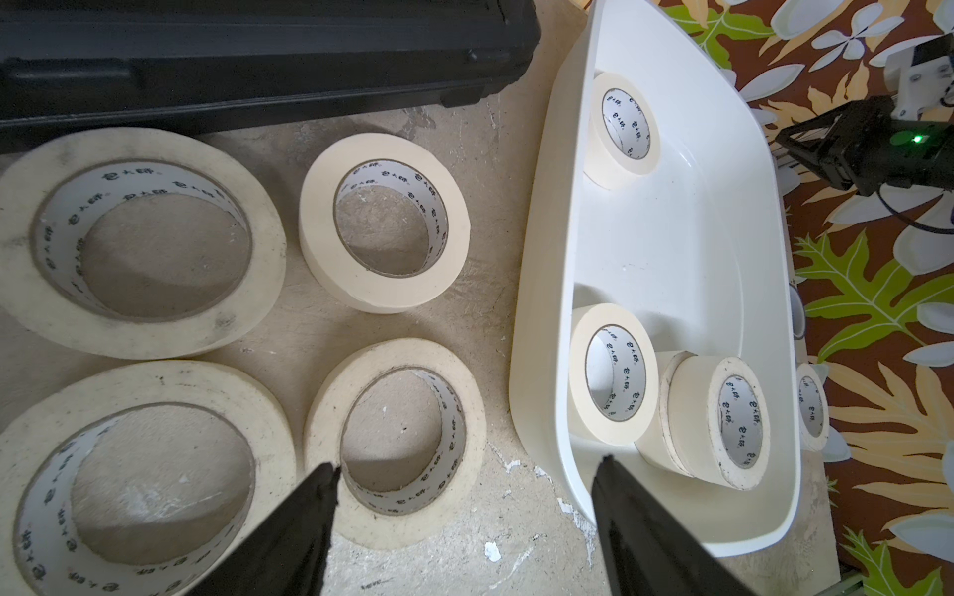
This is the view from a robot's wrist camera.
1. To bring the masking tape roll @ <382, 520> over to the art tape roll @ <372, 158>, does the robot need to move it down or up in the image?
up
2. Does a forward translation of 5 inches carry the gripper's fingertips past the point level with the masking tape roll @ <382, 520>?
yes
3. Does the masking tape roll @ <382, 520> have to be shifted right or left in the frame to come in line with the gripper?
right
4. which way from the art tape roll @ <372, 158> are the jaws in the image, right or left?
right
